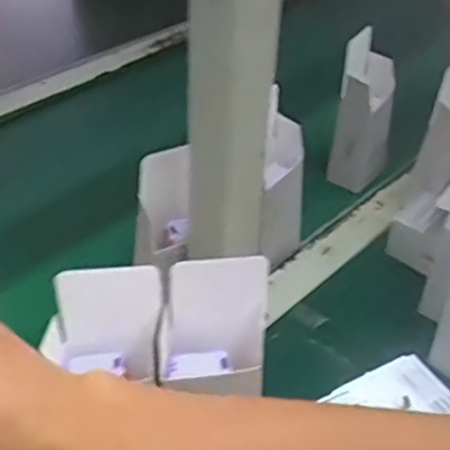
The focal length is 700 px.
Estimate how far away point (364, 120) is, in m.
0.739
